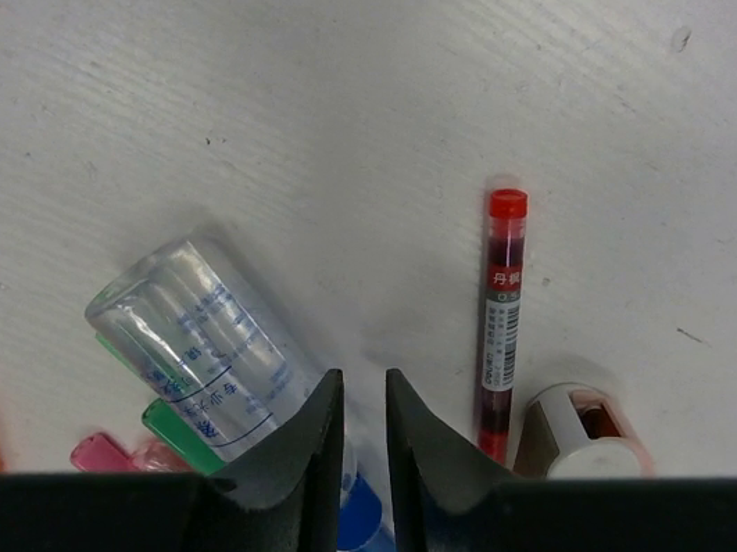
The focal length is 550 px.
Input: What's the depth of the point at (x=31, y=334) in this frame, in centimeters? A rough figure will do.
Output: 17
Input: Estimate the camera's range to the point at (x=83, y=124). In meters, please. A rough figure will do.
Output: 0.14
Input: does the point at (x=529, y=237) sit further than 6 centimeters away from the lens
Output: Yes.
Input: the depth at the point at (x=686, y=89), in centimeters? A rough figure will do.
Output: 13
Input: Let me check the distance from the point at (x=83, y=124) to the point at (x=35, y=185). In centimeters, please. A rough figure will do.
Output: 2
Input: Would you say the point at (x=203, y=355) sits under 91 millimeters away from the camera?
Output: No.
